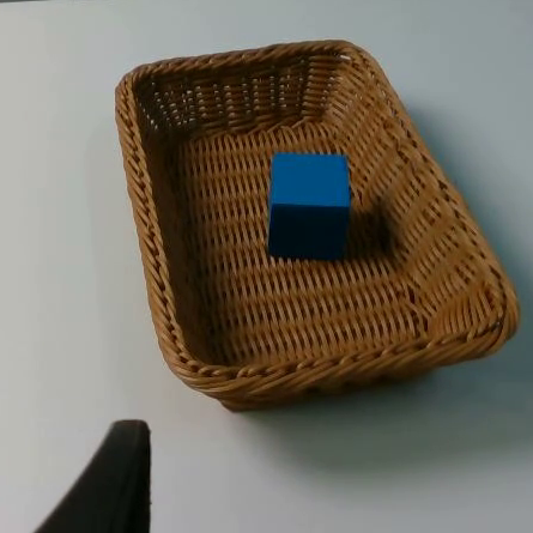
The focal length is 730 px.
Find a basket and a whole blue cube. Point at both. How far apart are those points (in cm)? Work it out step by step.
Basket: at (259, 329), depth ≈ 47.0 cm
Whole blue cube: at (309, 197), depth ≈ 46.8 cm
Gap in the image plane ≈ 9.1 cm
Depth gap = 47.0 − 46.8 = 0.2 cm
Total distance = √(gap in the image plane² + depth gap²) = √(9.1² + 0.2²) = 9.1 cm
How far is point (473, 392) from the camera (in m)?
0.445
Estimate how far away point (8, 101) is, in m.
0.650
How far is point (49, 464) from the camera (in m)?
0.426
